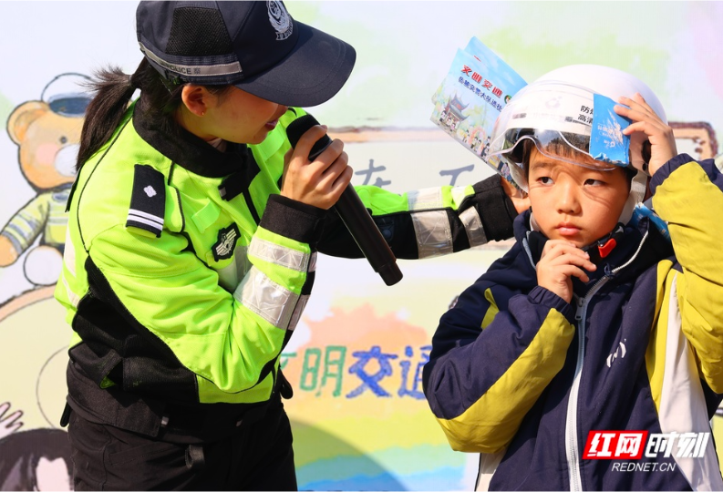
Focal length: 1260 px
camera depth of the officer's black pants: 1.8 meters
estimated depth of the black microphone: 1.8 meters
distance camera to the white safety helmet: 1.6 meters
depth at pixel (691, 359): 1.6 meters
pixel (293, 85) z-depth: 1.6 meters
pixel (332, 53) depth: 1.7 meters
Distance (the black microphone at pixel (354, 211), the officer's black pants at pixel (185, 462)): 0.4 meters
